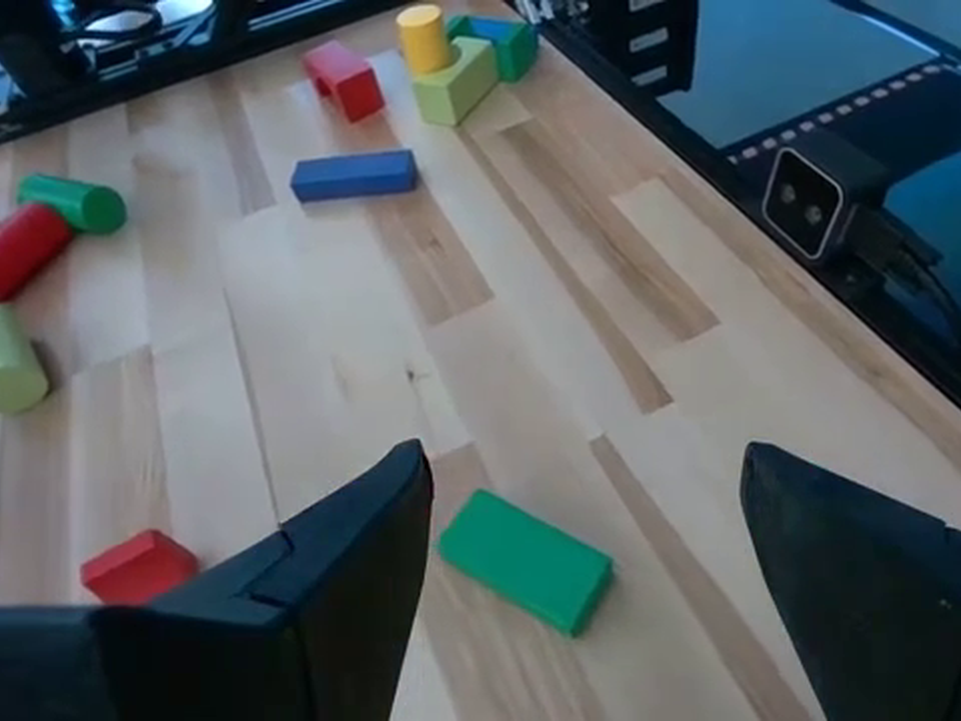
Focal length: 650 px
<question>If the image is covered over from the top downward, is the green cylinder located at (91, 203) hidden before the green block located at (509, 549)?
A: no
B: yes</question>
<answer>B</answer>
<question>Which of left or right would make the claim 'the green cylinder located at (91, 203) isn't on the gripper's ___' a lie, judging by the camera view?
A: right
B: left</question>
<answer>B</answer>
<question>From the camera's view, which of the two is not the leftmost: the green cylinder located at (91, 203) or the green block located at (509, 549)?
A: the green cylinder
B: the green block</question>
<answer>B</answer>
